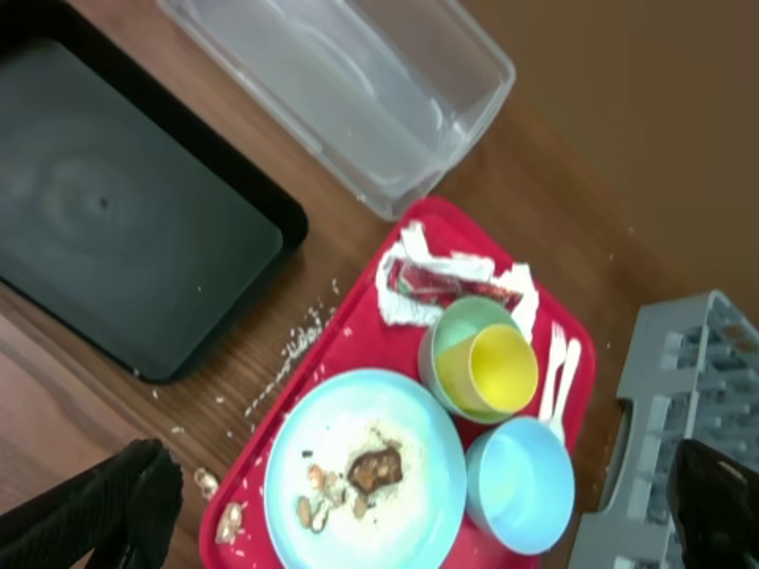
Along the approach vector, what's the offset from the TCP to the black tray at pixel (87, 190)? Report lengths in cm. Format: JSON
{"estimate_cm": 30.9}
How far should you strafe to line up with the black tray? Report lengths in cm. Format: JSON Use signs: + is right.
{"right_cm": -25.7}
